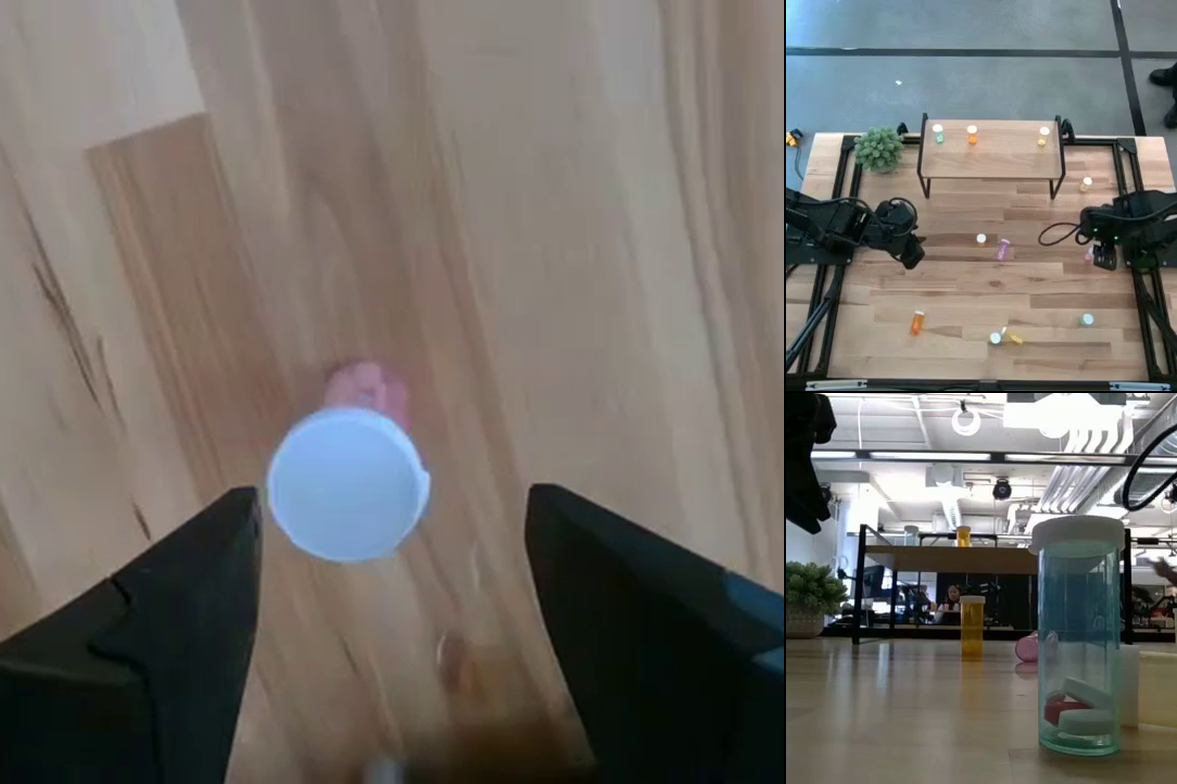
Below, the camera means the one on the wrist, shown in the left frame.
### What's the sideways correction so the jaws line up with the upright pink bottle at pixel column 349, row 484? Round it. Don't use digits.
left: one centimetre

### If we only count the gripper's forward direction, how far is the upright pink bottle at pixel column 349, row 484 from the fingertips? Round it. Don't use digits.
one centimetre

